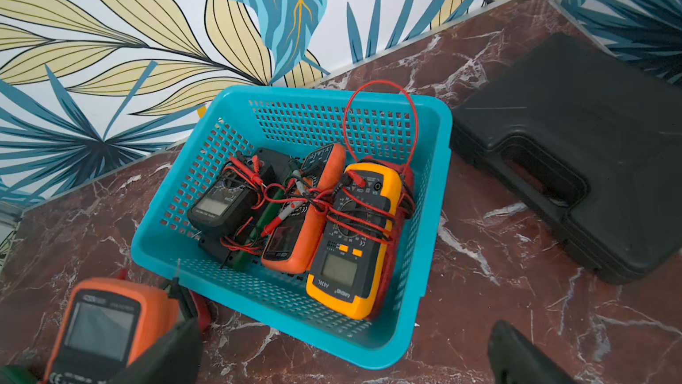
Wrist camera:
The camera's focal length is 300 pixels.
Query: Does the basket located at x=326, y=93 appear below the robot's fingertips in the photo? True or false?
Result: False.
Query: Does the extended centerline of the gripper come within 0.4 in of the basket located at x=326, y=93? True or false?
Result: False.
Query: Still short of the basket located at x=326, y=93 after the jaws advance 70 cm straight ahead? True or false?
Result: False.
